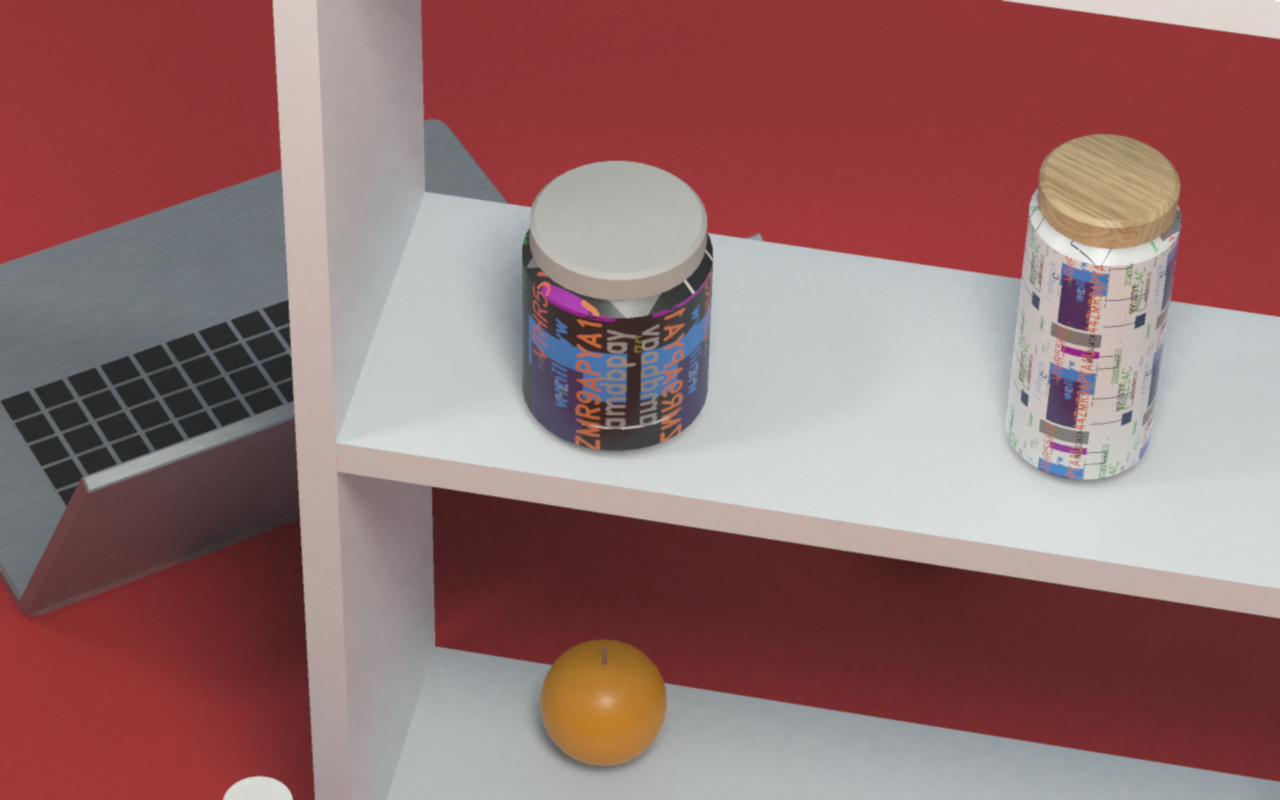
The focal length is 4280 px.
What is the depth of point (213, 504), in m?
2.086
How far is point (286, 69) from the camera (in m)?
1.656
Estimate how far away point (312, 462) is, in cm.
180.6
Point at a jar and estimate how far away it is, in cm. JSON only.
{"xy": [616, 306], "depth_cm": 173.4}
